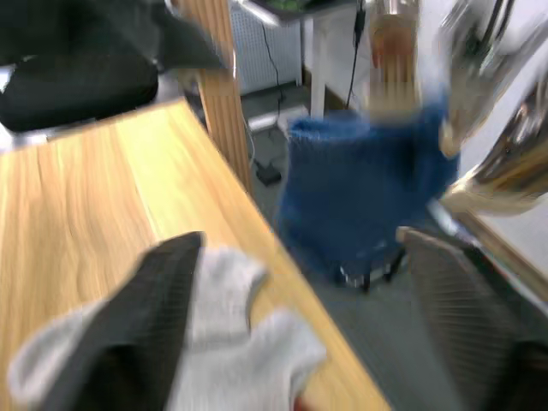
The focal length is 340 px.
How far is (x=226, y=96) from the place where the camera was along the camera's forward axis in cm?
41.4

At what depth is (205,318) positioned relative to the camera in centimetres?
26.1

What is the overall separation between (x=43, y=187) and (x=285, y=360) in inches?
13.80

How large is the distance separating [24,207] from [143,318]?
1.316ft

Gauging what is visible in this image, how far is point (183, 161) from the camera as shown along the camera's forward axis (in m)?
0.412

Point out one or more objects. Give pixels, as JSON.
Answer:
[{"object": "sock", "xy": [368, 197]}]

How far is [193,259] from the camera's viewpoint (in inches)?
3.61

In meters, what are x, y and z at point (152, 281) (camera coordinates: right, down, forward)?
(-0.027, 0.017, 0.073)

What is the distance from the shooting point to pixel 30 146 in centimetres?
45.6

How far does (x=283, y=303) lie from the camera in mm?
275

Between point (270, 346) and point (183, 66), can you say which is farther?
point (270, 346)

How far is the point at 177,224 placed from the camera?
1.127 feet

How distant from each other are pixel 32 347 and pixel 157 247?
0.765 ft

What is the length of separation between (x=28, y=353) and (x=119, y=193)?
182 millimetres

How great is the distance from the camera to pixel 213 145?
430mm

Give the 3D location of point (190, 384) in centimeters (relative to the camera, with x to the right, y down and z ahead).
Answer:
(-5.9, 12.8, 23.4)

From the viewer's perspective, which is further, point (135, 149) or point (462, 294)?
point (135, 149)

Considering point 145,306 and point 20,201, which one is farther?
point 20,201
